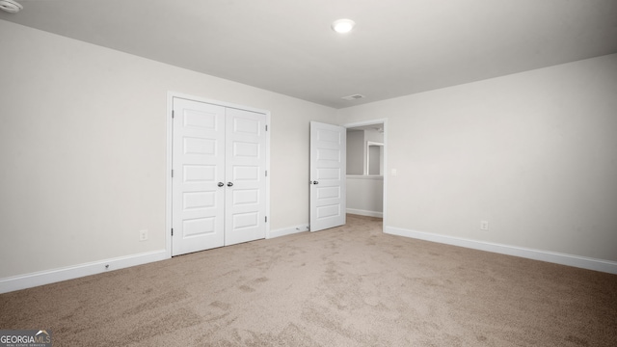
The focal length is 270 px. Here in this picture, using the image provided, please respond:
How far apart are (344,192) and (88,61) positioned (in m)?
4.61

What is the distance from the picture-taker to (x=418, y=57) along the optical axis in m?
3.21

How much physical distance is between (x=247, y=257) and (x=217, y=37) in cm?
267

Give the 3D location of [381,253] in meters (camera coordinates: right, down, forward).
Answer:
(1.03, 1.14, 3.78)

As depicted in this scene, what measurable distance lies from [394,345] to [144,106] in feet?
11.9

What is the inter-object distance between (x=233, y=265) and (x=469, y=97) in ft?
13.8

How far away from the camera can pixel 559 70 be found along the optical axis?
3408 millimetres

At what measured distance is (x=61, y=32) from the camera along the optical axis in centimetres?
273

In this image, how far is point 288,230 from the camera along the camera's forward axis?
493cm

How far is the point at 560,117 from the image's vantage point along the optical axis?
3.41m

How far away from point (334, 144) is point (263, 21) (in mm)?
3309

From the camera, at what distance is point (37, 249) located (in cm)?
268

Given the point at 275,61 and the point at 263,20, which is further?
the point at 275,61

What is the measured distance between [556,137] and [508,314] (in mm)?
2593

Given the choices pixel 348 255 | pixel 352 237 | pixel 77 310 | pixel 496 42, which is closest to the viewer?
pixel 77 310

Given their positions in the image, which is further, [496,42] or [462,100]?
[462,100]

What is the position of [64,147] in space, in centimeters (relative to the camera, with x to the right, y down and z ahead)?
(-258, -27, 282)

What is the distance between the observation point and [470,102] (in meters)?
4.12

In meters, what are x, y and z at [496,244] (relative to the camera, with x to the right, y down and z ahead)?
(2.74, 1.04, 3.90)

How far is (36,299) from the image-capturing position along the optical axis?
7.76ft

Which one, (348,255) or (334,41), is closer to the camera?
(334,41)

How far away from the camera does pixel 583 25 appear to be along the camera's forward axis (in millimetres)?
2488

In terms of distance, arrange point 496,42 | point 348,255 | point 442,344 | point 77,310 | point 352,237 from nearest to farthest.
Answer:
point 442,344
point 77,310
point 496,42
point 348,255
point 352,237
